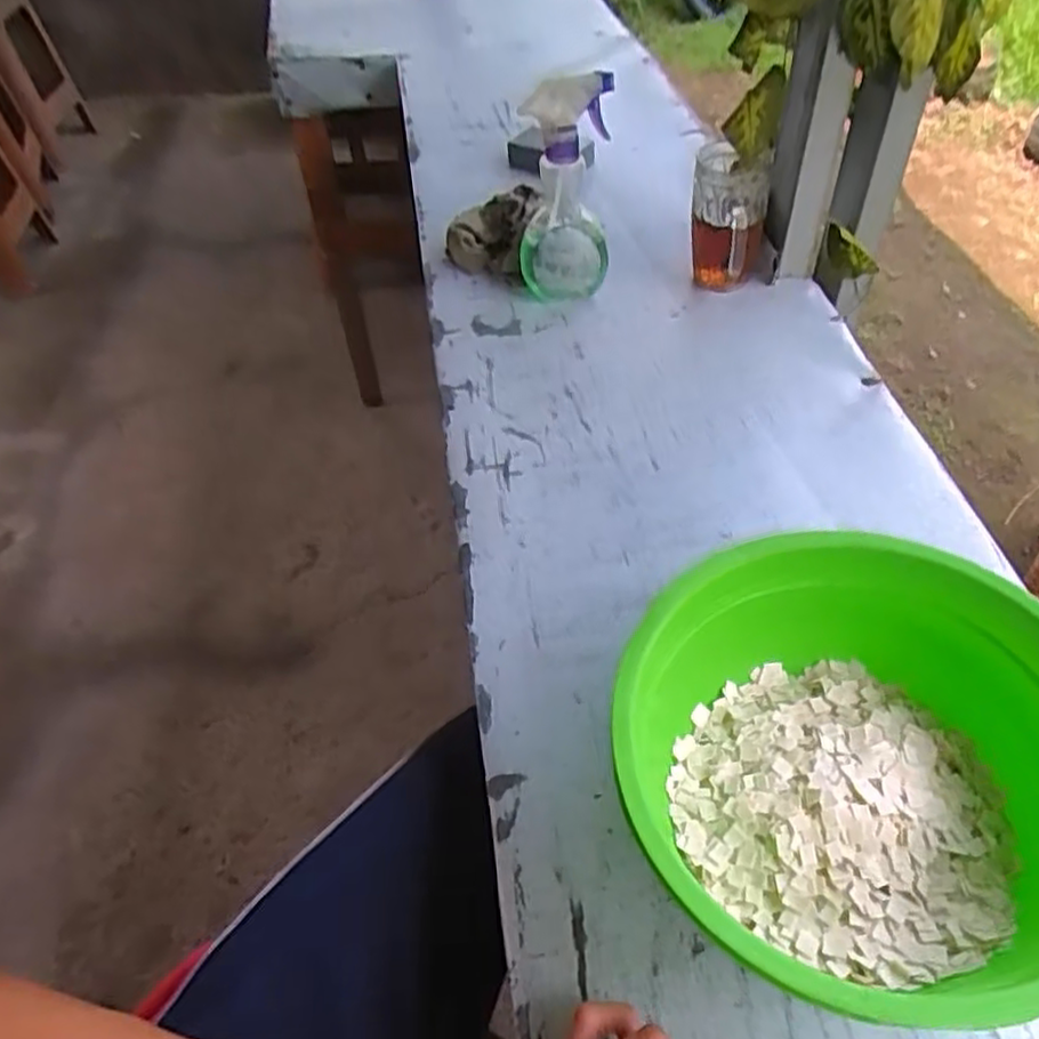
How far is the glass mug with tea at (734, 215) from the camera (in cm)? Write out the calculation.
Edge pixels: (728, 142), (713, 290)
Actual size: about 15.6 cm
Size in the image = sqrt((728 - 713)^2 + (290 - 142)^2) = 149 px
Focal length: about 800 px
Distance = focal length * actual size / size in the image = 800 * 15.6 / 149 = 83.8 cm
